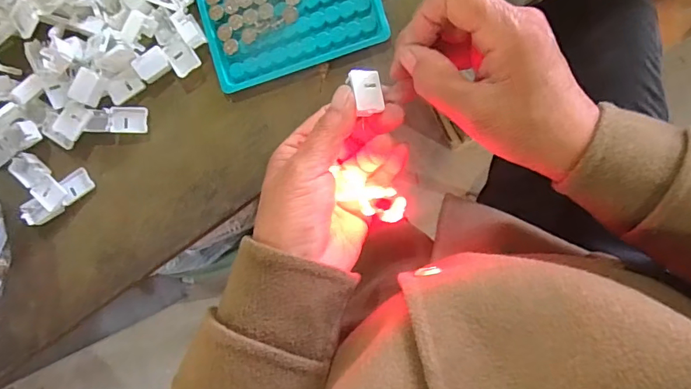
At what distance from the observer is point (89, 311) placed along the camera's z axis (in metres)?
0.367

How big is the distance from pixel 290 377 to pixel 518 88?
0.631 ft

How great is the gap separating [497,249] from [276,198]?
18.1 cm

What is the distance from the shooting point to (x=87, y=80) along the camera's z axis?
34.0 cm

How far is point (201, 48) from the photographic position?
1.139 feet

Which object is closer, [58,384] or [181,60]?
[181,60]

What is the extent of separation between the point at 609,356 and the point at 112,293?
1.105 feet

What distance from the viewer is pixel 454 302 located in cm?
21.6

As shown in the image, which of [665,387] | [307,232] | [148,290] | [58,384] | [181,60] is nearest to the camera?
[665,387]

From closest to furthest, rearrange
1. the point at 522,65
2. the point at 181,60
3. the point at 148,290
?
1. the point at 522,65
2. the point at 181,60
3. the point at 148,290

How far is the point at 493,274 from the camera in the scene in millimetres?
222

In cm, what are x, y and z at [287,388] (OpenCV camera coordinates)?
(-3.1, 10.4, 25.3)

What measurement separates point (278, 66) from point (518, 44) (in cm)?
18.0

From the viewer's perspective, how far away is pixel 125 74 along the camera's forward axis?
13.77 inches

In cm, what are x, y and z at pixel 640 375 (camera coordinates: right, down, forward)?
(10.2, 6.3, 16.2)

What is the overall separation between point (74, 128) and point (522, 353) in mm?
336

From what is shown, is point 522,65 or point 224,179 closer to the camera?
point 522,65

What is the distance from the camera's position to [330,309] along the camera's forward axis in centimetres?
26.9

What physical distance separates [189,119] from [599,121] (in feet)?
0.910

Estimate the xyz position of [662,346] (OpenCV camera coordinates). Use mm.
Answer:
(112, 53, 165)

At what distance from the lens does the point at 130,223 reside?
1.194 feet

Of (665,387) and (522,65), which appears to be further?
(522,65)

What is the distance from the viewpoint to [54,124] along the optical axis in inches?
13.71
